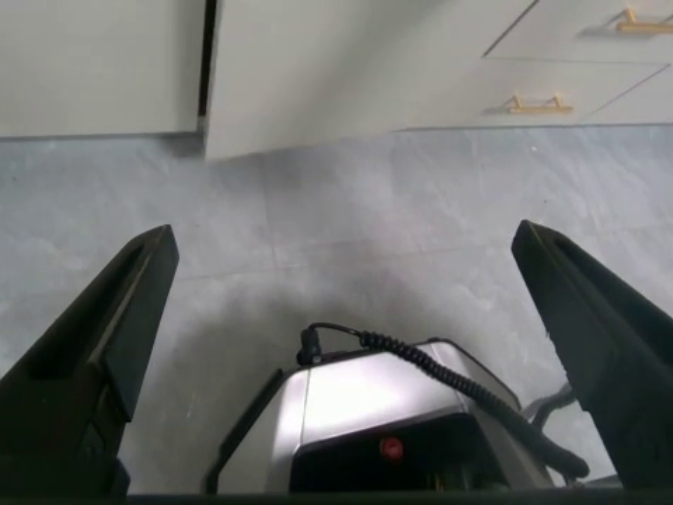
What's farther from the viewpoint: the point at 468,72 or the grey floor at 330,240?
The farther one is the grey floor at 330,240.
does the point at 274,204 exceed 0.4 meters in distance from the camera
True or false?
True
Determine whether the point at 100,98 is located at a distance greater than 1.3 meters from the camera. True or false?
False
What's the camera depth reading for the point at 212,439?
Roughly 0.719 meters.
